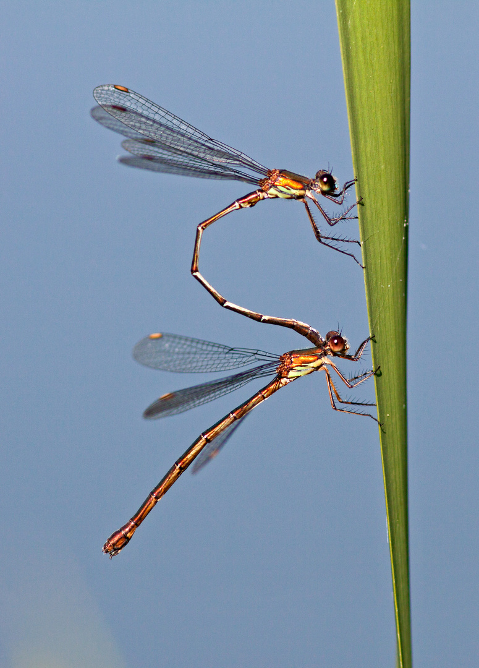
Relative to the camera, is the point at 396,165 farther off than the damselfly seen at 212,389?
Options: Yes | No
No
From where this photo was taken, how far away is the point at 355,74?
Options: 121 mm | 240 mm | 61 mm | 31 mm
61 mm
Please give distance of the damselfly seen at 212,389 from the point at 389,62.
Options: 50 mm | 31 mm
50 mm
The point at 385,215 — depth?
Options: 64 mm | 250 mm | 32 mm | 126 mm
64 mm
How far off is the point at 389,62 from whoever took this picture?
Options: 35 mm | 20 mm | 60 mm
60 mm
